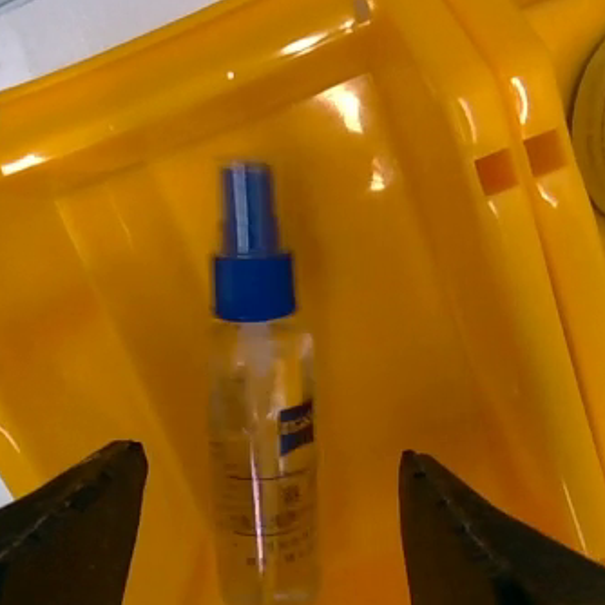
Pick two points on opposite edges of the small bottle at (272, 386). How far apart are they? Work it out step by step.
Real size ≈ 2.7 cm
Edges: (210, 388), (312, 385)
Size in pixels = √((312 - 210)² + (388 - 385)²) = 102 px
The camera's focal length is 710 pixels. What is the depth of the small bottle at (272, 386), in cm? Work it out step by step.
Depth = focal length · real size / size in pixels = 710 · 2.7 / 102 = 18.8 cm
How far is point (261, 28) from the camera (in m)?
0.156
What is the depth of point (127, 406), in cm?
20.3
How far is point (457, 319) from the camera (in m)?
0.201
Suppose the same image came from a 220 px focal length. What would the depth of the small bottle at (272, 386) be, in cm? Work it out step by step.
Depth = focal length · real size / size in pixels = 220 · 2.7 / 102 = 5.8 cm
